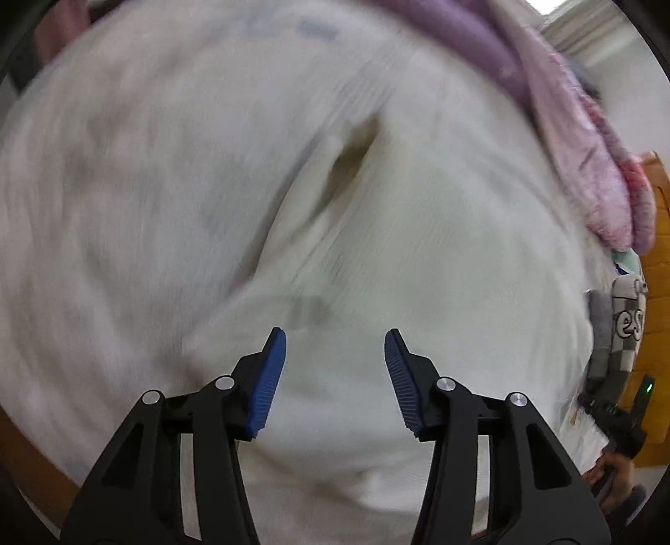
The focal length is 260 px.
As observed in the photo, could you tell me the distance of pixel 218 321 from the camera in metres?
0.154

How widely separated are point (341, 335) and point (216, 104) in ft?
0.718

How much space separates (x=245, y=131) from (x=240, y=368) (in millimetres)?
185

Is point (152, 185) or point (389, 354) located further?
point (152, 185)

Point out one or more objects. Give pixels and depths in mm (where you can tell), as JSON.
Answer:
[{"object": "purple garment", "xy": [482, 50]}, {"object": "large white ribbed garment", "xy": [293, 189], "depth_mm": 186}]

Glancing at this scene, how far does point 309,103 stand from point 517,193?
328 mm

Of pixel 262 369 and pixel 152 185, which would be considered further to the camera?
pixel 152 185

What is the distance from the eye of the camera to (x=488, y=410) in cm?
6.4

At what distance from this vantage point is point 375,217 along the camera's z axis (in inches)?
7.00

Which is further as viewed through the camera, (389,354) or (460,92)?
(460,92)

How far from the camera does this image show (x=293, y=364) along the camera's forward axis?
148mm

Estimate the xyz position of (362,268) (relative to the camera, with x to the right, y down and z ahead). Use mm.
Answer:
(18, -1, 170)

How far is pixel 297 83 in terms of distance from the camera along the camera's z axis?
0.211m

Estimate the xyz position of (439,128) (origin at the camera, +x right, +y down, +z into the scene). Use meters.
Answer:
(0.133, -0.179, 0.272)

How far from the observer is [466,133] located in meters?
0.293

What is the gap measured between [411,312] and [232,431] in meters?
0.154

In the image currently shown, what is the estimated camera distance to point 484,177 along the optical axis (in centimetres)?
28.6

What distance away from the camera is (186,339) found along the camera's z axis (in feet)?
0.490
